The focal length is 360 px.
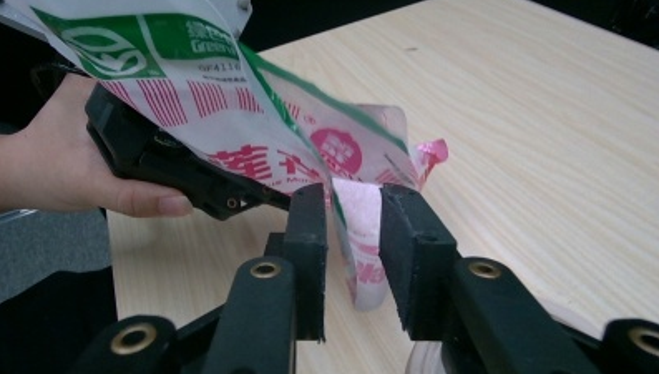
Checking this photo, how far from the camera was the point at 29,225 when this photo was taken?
120.6cm

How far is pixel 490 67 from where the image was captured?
41.3 cm

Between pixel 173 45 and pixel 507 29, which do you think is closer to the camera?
pixel 173 45

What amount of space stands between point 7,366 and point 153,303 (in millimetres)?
156

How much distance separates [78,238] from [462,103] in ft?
4.131

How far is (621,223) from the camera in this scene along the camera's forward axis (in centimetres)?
26.6

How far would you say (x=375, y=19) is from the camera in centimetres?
51.7

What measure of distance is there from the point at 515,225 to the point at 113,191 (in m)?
0.268

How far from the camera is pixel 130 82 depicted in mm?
134

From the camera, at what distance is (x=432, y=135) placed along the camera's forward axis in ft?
1.125

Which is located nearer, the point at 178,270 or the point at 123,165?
the point at 123,165

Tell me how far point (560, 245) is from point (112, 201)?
0.290 meters

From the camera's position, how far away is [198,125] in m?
0.144

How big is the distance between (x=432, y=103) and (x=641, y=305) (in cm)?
23.5

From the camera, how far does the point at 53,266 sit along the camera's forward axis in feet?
3.569

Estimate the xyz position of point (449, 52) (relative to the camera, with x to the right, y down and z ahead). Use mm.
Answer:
(144, -163, 440)

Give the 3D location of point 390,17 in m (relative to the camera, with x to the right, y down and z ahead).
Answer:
(0.087, -0.240, 0.515)

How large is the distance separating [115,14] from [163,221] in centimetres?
21.0

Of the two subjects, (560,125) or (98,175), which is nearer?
(98,175)

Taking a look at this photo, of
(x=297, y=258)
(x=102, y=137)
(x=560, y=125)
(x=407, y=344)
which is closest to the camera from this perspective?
(x=297, y=258)

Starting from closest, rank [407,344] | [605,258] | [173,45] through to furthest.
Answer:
[173,45] → [407,344] → [605,258]

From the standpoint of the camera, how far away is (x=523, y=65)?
1.346 feet

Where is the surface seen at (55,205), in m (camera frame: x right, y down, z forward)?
(-0.158, 0.011, 0.203)
